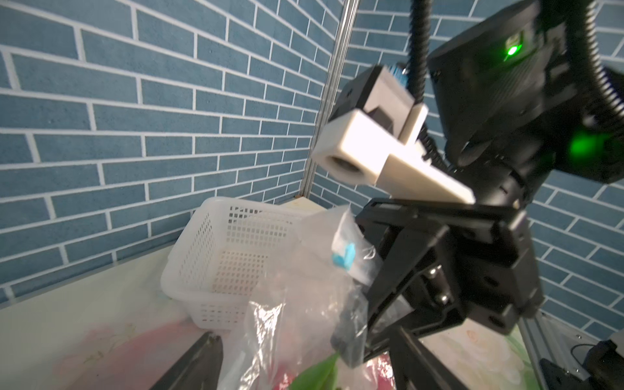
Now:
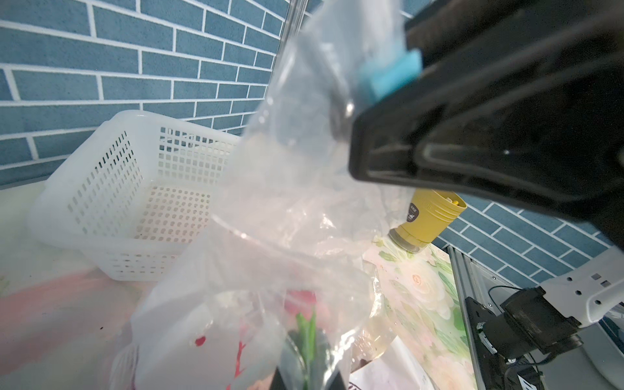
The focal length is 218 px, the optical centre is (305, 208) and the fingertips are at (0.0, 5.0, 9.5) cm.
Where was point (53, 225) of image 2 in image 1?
[172, 284]
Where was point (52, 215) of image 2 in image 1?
[171, 278]
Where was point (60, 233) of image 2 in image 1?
[178, 290]
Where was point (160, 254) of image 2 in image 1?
[234, 305]
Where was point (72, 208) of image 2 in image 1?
[181, 272]
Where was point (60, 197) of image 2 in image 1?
[175, 265]
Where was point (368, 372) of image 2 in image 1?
out of view
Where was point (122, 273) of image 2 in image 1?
[205, 321]
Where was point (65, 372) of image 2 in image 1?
out of view
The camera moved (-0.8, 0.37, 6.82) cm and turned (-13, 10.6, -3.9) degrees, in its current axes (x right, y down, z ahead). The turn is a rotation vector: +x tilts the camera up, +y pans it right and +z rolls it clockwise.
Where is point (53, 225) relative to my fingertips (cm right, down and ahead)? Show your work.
In image 1: (172, 284)
Lens distortion: small
Corrected for the turn = (172, 284) rotated by (13, -10.6, 3.9) degrees = (114, 227)
Disparity in x = 114 - 53 = 61 px
Pixels from centre = 114 - 305 = -191 px
Depth = (focal length * move right - pixels from centre * move ahead) / disparity = (218 * (-0.8) - (-191) * 6.82) / 61 = (-174.4 - (-1302.62)) / 61 = 1128.22 / 61 = 18.5 cm
Right of the camera ≈ -21.4 cm
Down from the camera ≈ 1.2 cm
From the fingertips = (right, down, depth) - fingertips = (-21.4, 1.2, 18.5) - (0.0, 5.0, 9.5) = (-21.4, -3.8, 9.0) cm
Between the fingers? no
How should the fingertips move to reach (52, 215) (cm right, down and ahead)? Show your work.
In image 1: (171, 278)
Lens distortion: small
Corrected for the turn = (171, 278) rotated by (13, -10.6, 3.9) degrees = (112, 221)
Disparity in x = 112 - 52 = 60 px
Pixels from centre = 112 - 305 = -193 px
Depth = (focal length * move right - pixels from centre * move ahead) / disparity = (218 * (-0.8) - (-193) * 6.82) / 60 = (-174.4 - (-1316.26)) / 60 = 1141.86 / 60 = 19.0 cm
Right of the camera = (x - centre x) * depth / focal length = (52 - 305) * 19.0 / 218 = -22.1 cm
Down from the camera = (y - centre y) * depth / focal length = (215 - 208) * 19.0 / 218 = 0.6 cm
From the fingertips = (right, down, depth) - fingertips = (-22.1, 0.6, 19.0) - (0.0, 5.0, 9.5) = (-22.1, -4.4, 9.5) cm
Between the fingers? no
